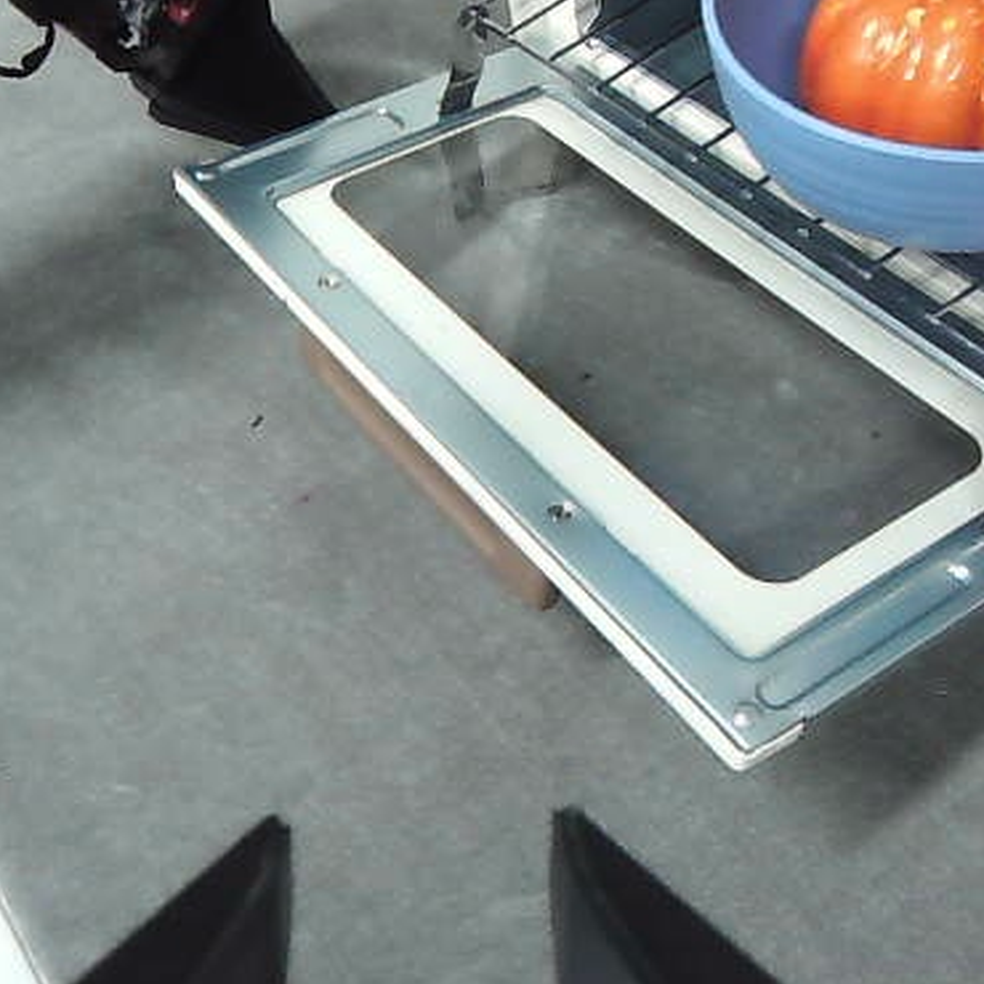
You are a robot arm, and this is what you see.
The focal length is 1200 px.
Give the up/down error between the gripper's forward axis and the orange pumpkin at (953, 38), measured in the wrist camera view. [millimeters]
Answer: Up by 86 mm.
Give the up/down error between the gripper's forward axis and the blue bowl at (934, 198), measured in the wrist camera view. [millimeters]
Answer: Up by 51 mm.
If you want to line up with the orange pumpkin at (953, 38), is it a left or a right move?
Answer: Right.
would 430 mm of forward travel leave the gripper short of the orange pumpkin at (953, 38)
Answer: No.
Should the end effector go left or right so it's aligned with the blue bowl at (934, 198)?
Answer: Right.
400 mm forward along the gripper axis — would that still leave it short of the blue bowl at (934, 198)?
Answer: No.
